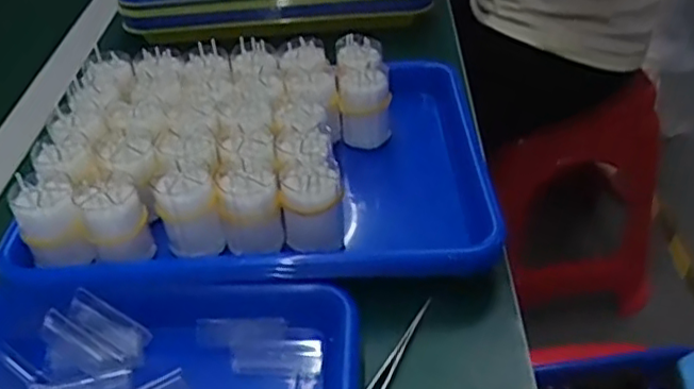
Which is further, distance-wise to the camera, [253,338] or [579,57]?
[579,57]

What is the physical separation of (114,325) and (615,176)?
130.6 centimetres

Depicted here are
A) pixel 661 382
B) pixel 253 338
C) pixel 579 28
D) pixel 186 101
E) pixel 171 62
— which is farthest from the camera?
pixel 579 28

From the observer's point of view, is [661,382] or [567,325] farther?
[567,325]

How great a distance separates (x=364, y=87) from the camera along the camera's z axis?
0.537m

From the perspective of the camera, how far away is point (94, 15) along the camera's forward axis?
79.4 centimetres

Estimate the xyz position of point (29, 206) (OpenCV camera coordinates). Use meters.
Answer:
(-0.200, 0.008, 0.428)

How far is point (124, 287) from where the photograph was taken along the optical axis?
1.415 feet

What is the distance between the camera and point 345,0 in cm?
89.2

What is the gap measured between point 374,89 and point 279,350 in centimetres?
22.4

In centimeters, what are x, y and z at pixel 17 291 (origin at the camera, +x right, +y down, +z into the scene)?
(-21.2, 6.3, 43.7)

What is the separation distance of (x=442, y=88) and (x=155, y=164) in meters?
0.275

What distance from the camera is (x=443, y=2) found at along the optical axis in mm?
818

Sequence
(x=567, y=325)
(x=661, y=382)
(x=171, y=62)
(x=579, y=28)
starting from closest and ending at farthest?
1. (x=171, y=62)
2. (x=661, y=382)
3. (x=579, y=28)
4. (x=567, y=325)

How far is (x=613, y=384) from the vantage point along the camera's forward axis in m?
0.660

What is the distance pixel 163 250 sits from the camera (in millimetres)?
474

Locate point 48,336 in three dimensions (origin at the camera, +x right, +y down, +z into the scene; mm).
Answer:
(-180, 86, 410)

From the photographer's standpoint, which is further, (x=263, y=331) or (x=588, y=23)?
(x=588, y=23)

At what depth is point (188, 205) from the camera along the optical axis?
43.6 cm

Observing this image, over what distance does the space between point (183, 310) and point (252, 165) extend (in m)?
0.104

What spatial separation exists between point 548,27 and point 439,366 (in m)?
0.819

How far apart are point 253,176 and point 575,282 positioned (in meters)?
1.137

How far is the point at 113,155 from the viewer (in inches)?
18.35
